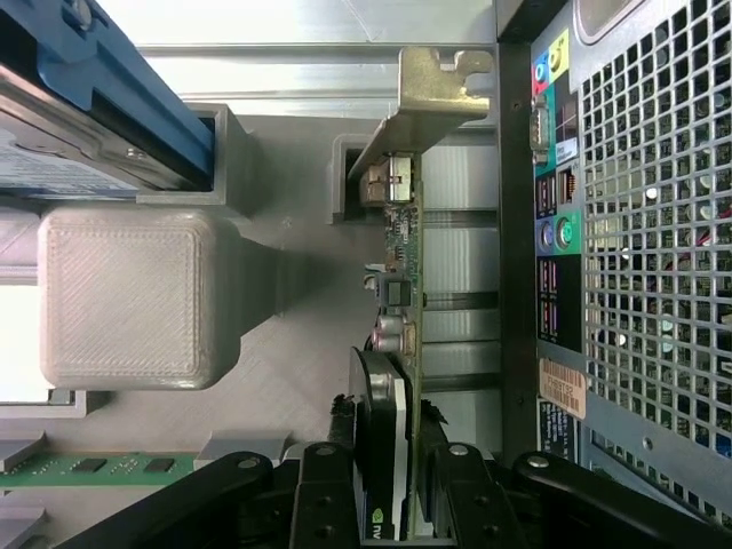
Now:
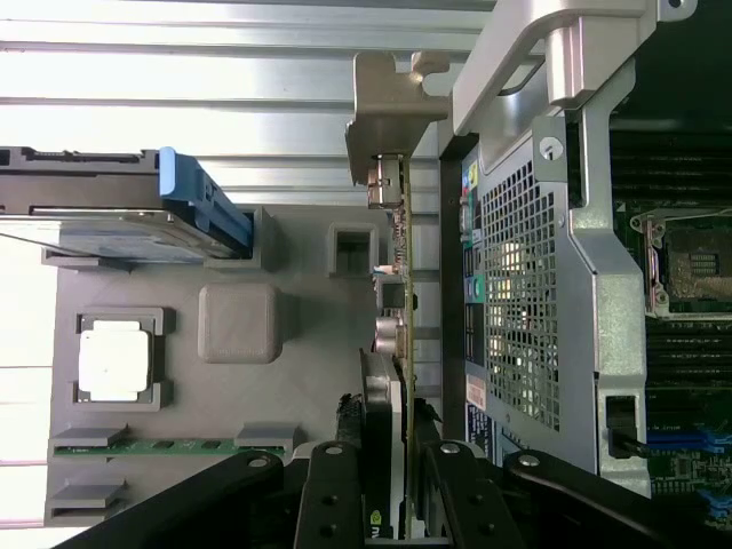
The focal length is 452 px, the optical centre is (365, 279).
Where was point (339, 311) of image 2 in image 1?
[347, 272]
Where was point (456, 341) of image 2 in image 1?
[521, 316]
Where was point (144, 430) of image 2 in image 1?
[67, 441]
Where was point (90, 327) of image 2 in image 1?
out of view
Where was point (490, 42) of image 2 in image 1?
out of view
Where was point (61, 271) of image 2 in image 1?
out of view
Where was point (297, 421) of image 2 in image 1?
[288, 429]
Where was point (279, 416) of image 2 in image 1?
[262, 422]
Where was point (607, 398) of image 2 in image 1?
out of view
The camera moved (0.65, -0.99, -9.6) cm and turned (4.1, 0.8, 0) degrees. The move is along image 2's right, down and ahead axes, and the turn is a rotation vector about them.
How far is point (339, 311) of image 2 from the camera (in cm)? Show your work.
Match in image 1: (347, 272)
Lens distortion: small
With the camera's turn undone = (347, 272) rotated by (-4.1, -0.8, 0) degrees = (341, 304)
Shift in y = 304 - 311 = -7 px, too small to triangulate
Depth ≈ 30.4 cm
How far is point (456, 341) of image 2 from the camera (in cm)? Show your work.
Match in image 1: (521, 316)
Lens distortion: small
With the camera's turn undone = (521, 316) rotated by (-4.1, -0.8, 0) degrees = (515, 349)
Shift in x = 515 - 456 = 59 px
Pixels from centre = 515 - 365 = 150 px
Depth = (focal length × move right - pixels from centre × move ahead) / shift = (452 × 0.65 - 150 × (-9.6)) / 59 = (293.8 - (-1440)) / 59 = 1733.8 / 59 = 29.4 cm
